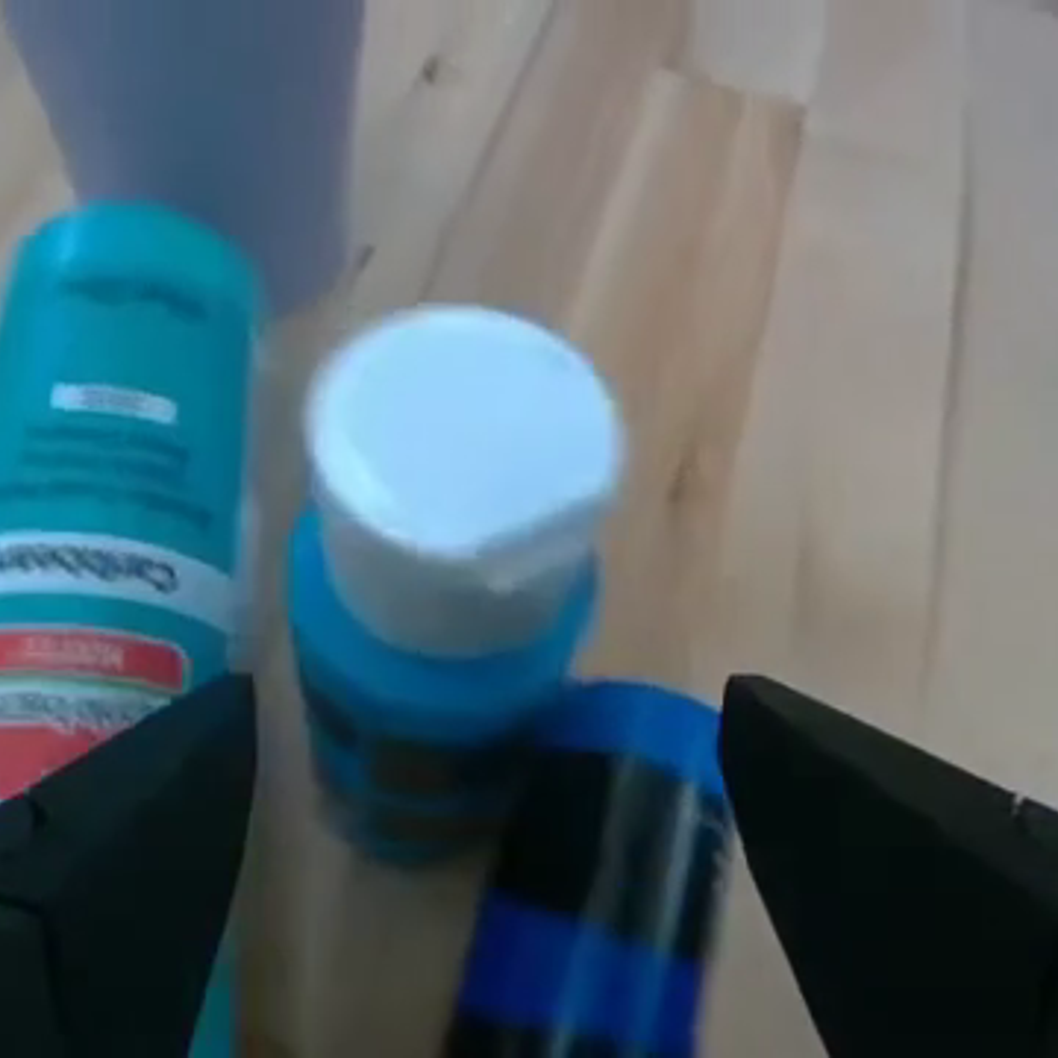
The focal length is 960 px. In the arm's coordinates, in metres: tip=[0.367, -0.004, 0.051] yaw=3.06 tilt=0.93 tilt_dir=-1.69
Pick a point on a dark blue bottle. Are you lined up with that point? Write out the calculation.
Dark blue bottle: pixel (589, 880)
Where the gripper would land if lowered straight down: (511, 704)
Gap right in the picture ≈ 0.013 m
Gap up in the picture ≈ -0.013 m
Picture right, in the arm's axes = (cos(yaw), sin(yaw)) = (cos(3.06), sin(3.06)) = (-0.997, 0.082)
Picture up, in the arm's axes = (-sin(yaw), cos(yaw)) = (-0.082, -0.997)
Move = gap right × picture right + gap up × picture up = 0.013 × (-0.997, 0.082) + (-0.013) × (-0.082, -0.997) = (-0.012, 0.014) m
New position = tip + move = (0.367, -0.004) + (-0.012, 0.014) = (0.355, 0.010) m
Distance to move = √((-0.012)² + 0.014²) = 0.018 m
Lined up (within 0.02 m)? 0.018 < 0.02, so yes
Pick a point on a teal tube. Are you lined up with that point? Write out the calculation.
Teal tube: pixel (80, 601)
Where the gripper would land if lowered straight down: (511, 704)
Gap right in the picture ≈ -0.056 m
Gap up in the picture ≈ 0.018 m
Picture right, in the arm's axes = (cos(yaw), sin(yaw)) = (cos(3.06), sin(3.06)) = (-0.997, 0.082)
Picture up, in the arm's axes = (-sin(yaw), cos(yaw)) = (-0.082, -0.997)
Move = gap right × picture right + gap up × picture up = -0.056 × (-0.997, 0.082) + 0.018 × (-0.082, -0.997) = (0.054, -0.023) m
New position = tip + move = (0.367, -0.004) + (0.054, -0.023) = (0.421, -0.027) m
Distance to move = √(0.054² + (-0.023)²) = 0.059 m
Lined up (within 0.02 m)? 0.059 ≥ 0.02, so no
